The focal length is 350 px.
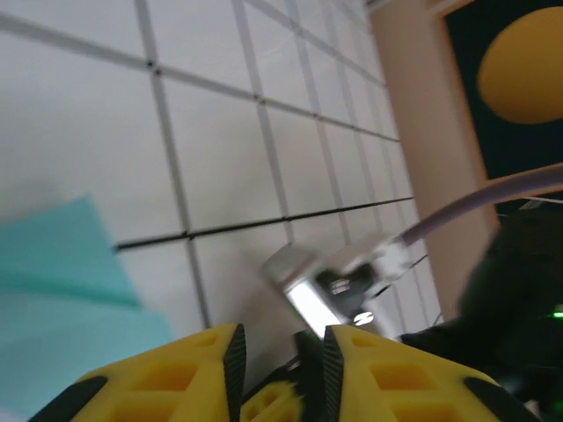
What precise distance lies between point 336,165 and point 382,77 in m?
0.32

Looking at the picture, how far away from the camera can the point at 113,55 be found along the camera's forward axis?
7.13 inches

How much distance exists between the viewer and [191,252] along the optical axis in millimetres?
195

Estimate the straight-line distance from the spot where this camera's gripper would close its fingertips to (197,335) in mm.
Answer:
25

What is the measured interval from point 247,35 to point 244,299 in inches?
8.48

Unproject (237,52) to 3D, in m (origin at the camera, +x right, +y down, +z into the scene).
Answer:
(-0.034, -0.126, 0.272)

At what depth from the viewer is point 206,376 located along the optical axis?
65 millimetres

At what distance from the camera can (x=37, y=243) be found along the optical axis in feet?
0.44

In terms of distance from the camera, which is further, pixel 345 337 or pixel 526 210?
pixel 526 210

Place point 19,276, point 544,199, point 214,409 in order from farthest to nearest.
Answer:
point 544,199 → point 19,276 → point 214,409

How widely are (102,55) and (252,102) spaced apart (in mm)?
120

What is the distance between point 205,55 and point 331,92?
0.20 m

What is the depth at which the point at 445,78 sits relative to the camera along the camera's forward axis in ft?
2.01

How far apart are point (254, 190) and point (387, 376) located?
193mm

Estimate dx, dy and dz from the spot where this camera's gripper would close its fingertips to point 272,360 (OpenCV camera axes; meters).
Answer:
(-0.006, 0.063, 0.135)

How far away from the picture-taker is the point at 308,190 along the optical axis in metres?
0.32

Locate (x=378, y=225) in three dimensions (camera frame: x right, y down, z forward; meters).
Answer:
(0.124, 0.016, 0.437)

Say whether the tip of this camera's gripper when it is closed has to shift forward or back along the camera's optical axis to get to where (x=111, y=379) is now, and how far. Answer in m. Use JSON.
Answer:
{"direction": "back", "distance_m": 0.030}

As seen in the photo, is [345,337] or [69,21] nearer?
[345,337]

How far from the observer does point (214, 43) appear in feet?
0.83

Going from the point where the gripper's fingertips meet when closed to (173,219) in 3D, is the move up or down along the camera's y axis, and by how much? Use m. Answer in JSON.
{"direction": "up", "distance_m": 0.031}

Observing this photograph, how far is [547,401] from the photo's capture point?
0.620 feet

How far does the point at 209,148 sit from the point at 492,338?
191 millimetres

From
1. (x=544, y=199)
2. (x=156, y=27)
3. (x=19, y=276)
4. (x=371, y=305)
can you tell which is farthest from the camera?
(x=544, y=199)

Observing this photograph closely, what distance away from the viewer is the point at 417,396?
5.8 cm

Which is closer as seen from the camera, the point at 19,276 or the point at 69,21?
the point at 19,276

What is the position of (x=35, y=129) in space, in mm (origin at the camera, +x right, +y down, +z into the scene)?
(-102, -35, 144)
